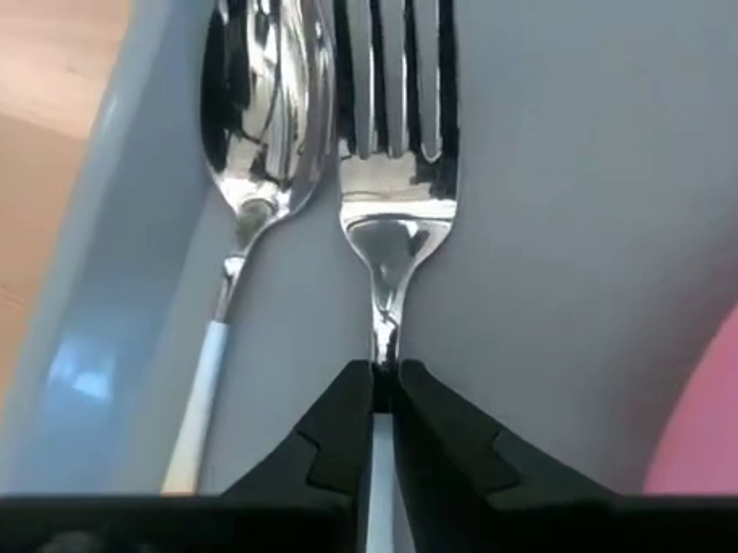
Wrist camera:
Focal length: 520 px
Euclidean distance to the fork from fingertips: 7 cm.
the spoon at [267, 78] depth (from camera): 12 cm.
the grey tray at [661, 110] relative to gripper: Right by 5 cm; up by 5 cm; forward by 1 cm.
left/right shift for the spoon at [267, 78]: Left by 3 cm.
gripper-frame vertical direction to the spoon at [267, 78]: Up.
